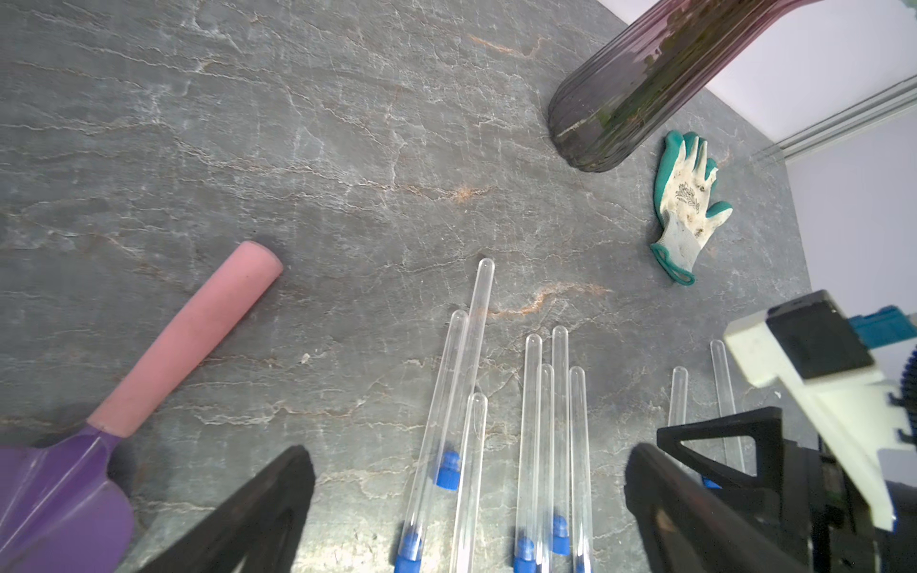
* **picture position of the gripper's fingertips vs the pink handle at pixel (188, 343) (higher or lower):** Lower.
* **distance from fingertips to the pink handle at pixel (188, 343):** 15.3cm.
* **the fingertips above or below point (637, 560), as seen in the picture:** Above.
